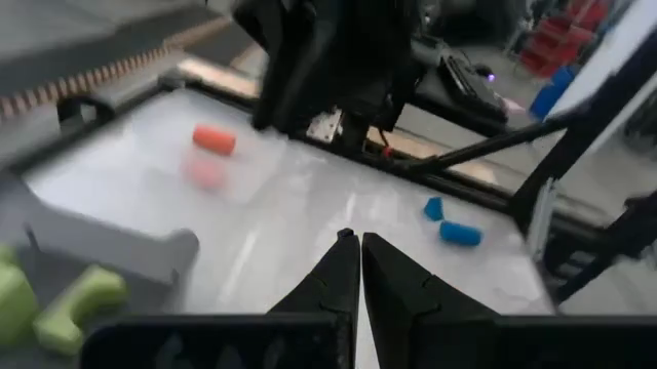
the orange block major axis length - 6.6 centimeters
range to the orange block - 51.0 centimeters
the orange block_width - 4.0 centimeters
